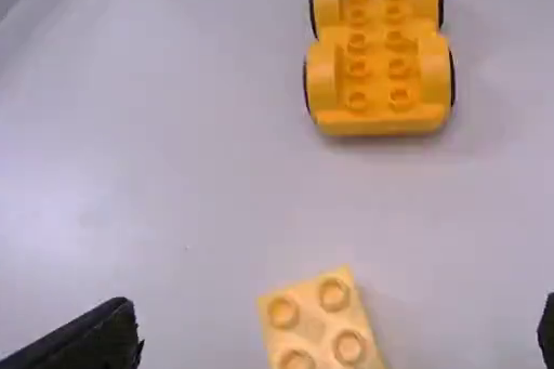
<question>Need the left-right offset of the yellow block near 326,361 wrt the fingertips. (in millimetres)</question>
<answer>left: 4</answer>
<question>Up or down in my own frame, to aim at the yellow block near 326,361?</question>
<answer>down</answer>
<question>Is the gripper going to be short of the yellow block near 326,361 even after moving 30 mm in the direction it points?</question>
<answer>no</answer>
